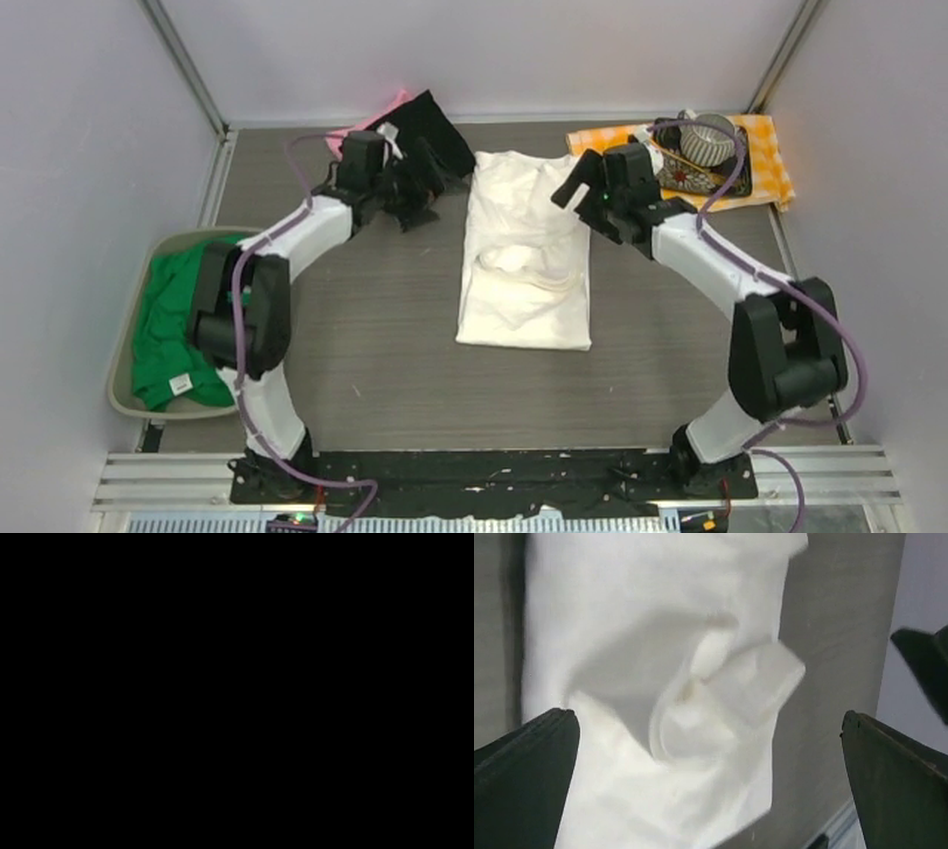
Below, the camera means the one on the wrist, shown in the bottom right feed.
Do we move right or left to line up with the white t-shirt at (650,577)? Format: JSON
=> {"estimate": "left"}
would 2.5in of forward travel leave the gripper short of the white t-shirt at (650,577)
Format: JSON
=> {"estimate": true}
